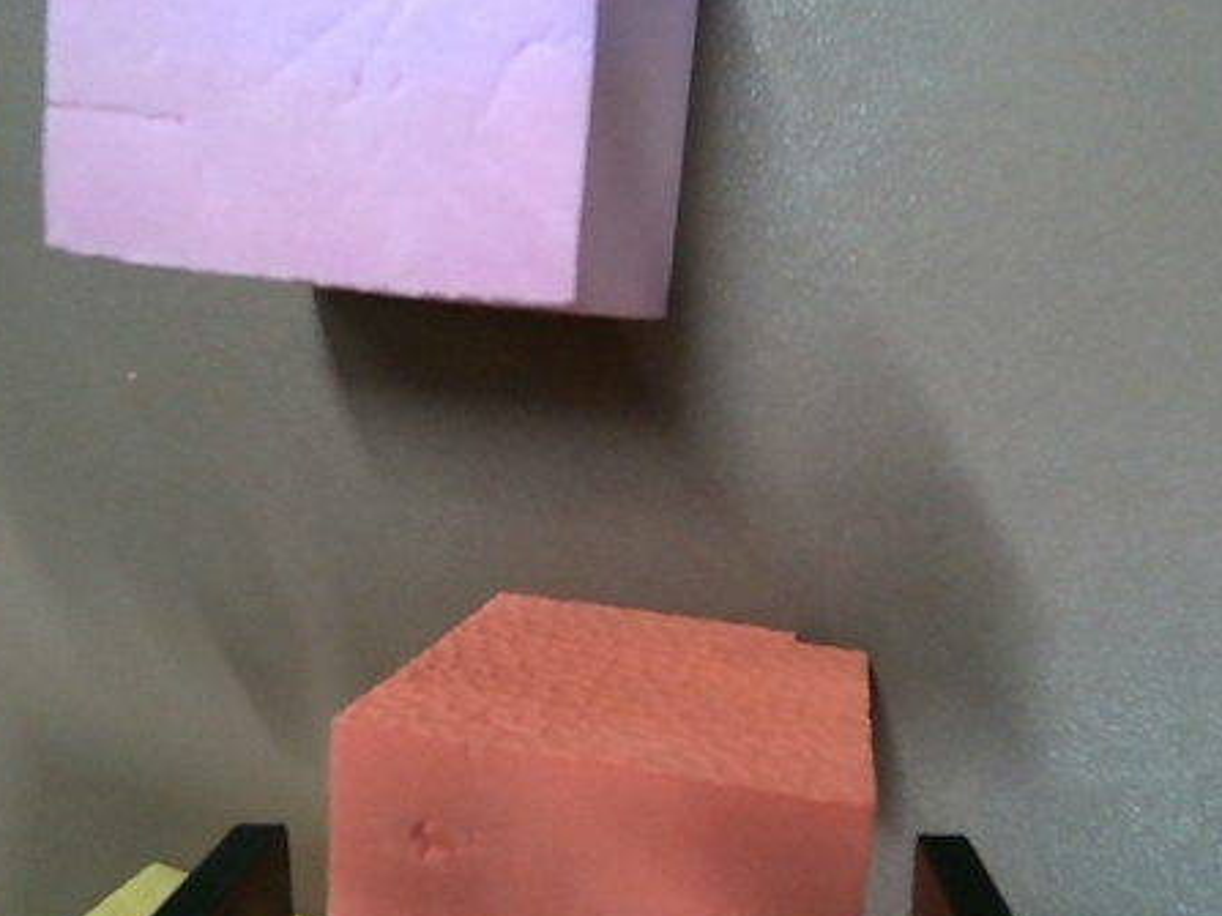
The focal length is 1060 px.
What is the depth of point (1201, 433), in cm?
15.3
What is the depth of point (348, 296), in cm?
17.1
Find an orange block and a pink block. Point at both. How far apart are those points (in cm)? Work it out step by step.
Orange block: at (597, 859), depth ≈ 11.2 cm
Pink block: at (367, 53), depth ≈ 10.5 cm
Difference across the image ≈ 8.5 cm
Depth difference = 11.2 − 10.5 = 0.7 cm
Total distance = √(difference across the image² + depth difference²) = √(8.5² + 0.7²) = 8.5 cm
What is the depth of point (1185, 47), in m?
0.147
